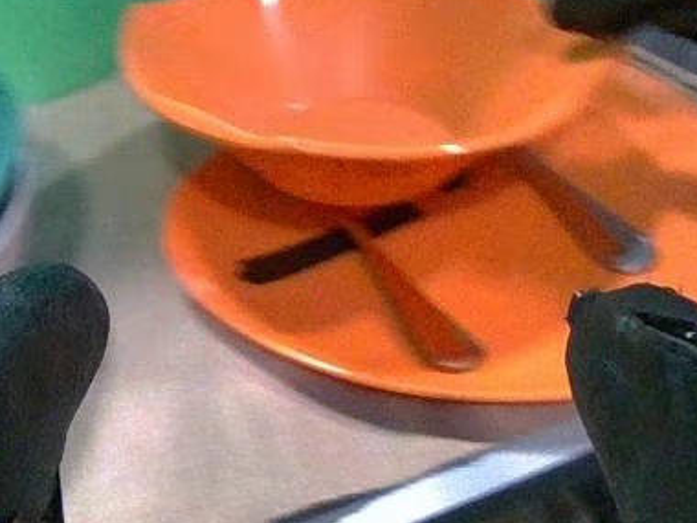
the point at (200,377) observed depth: 26.2 cm
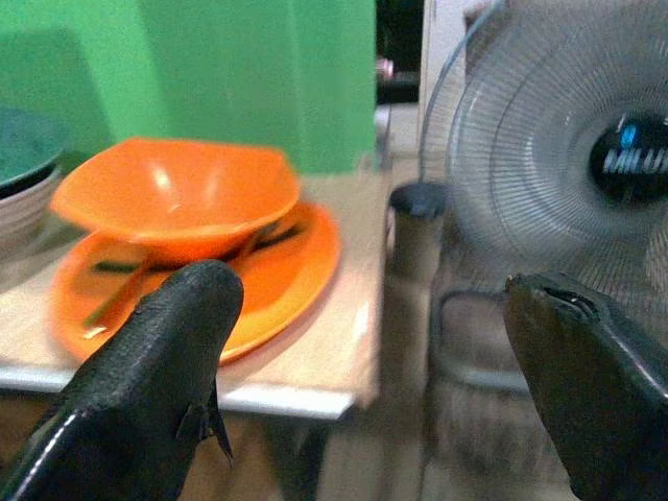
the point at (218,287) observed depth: 9.0 cm
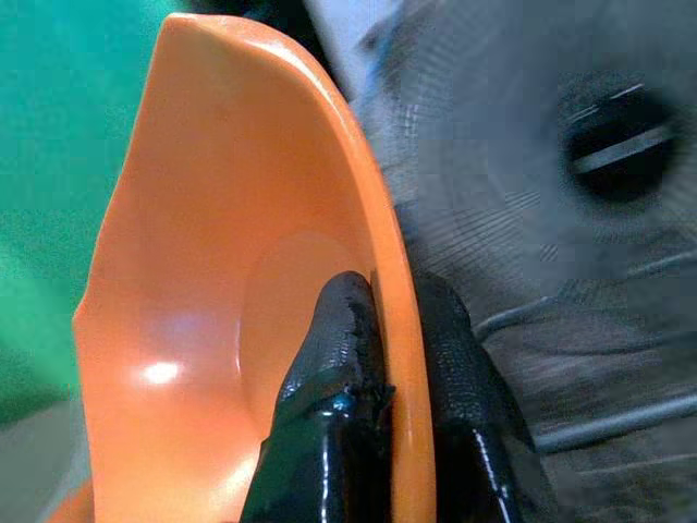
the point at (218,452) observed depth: 18.2 cm
